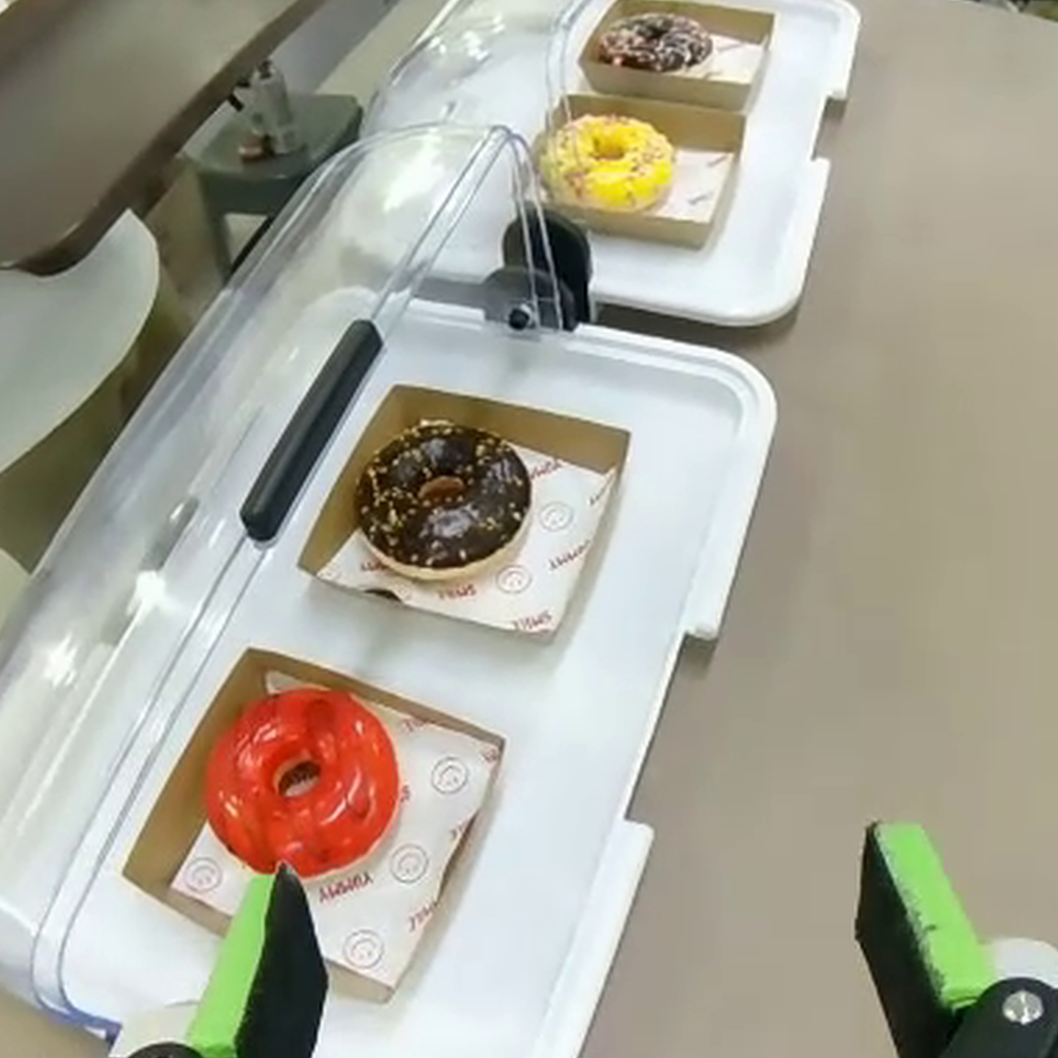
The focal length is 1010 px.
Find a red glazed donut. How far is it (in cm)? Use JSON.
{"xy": [321, 825], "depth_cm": 43.1}
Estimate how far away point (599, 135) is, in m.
0.670
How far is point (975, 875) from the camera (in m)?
0.421
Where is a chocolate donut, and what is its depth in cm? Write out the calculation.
Position in the image: (446, 491)
Edges: (358, 481), (522, 522)
Apparent size = √((522 - 358)² + (522 - 481)²) = 169 px
True size ≈ 9.1 cm
Depth = focal length · true size / apparent size = 1010 · 9.1 / 169 = 54.4 cm
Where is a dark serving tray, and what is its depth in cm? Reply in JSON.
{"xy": [57, 118], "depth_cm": 54.3}
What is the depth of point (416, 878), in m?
0.445
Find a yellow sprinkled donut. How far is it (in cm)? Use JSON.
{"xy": [599, 160], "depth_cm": 66.8}
